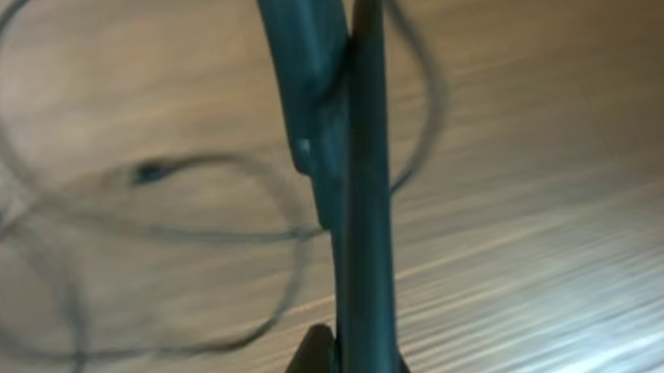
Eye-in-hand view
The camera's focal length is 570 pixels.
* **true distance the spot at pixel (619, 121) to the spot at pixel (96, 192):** 38.5 cm.
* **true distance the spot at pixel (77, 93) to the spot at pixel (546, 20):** 34.0 cm.
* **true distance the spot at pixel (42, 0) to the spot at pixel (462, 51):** 29.1 cm.
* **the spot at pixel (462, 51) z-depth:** 40.8 cm.
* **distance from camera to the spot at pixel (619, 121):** 42.7 cm.
